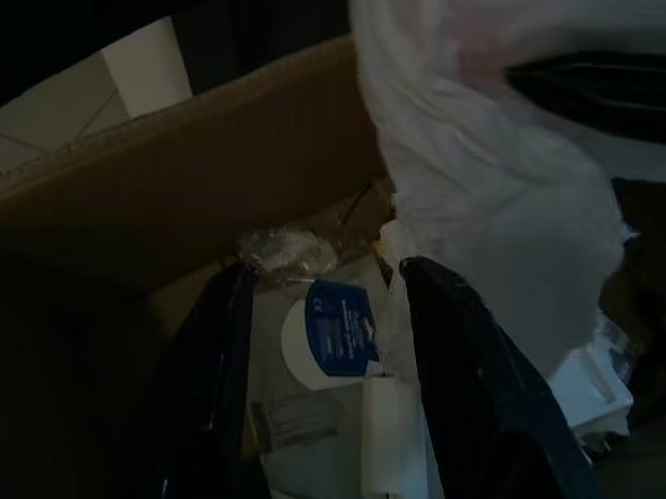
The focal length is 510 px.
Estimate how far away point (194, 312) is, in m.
0.09
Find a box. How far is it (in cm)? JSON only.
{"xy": [68, 268], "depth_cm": 32.3}
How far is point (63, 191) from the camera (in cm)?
27.7
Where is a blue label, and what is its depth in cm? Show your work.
Pixel: (341, 325)
Edge pixels: (335, 283), (345, 375)
Size in pixels = sqrt((345 - 335)**2 + (375 - 283)**2) = 93 px
Actual size ~ 6.5 cm
Distance = focal length * actual size / size in pixels = 510 * 6.5 / 93 = 35.6 cm
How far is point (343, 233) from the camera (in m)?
0.42
